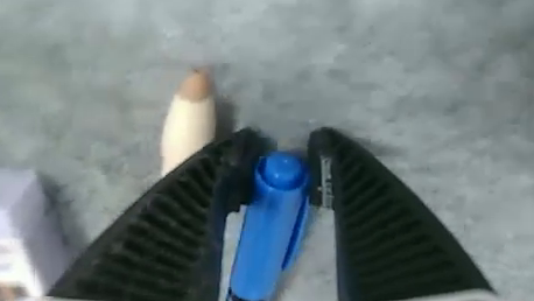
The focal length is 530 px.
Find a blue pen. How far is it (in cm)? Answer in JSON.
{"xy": [262, 239], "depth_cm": 12.0}
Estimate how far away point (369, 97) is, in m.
0.114
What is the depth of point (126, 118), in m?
0.120
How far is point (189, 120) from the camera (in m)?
0.115
